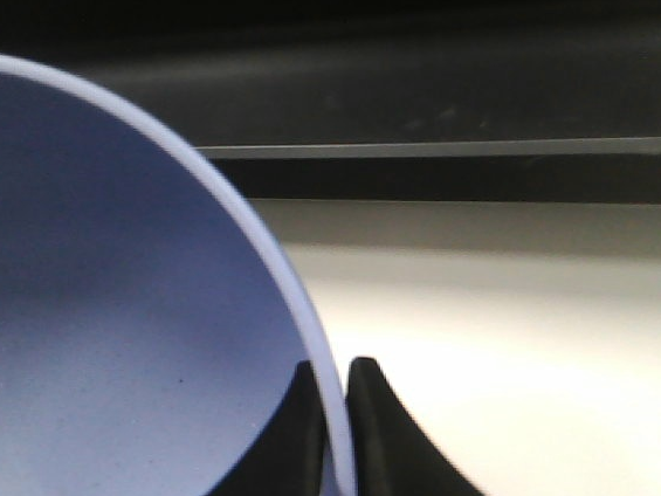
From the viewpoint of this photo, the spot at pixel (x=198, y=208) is 14 cm away.
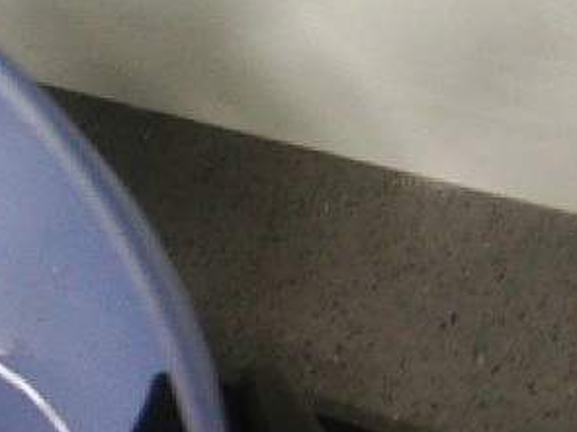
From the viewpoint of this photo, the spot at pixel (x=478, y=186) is 40 cm away.
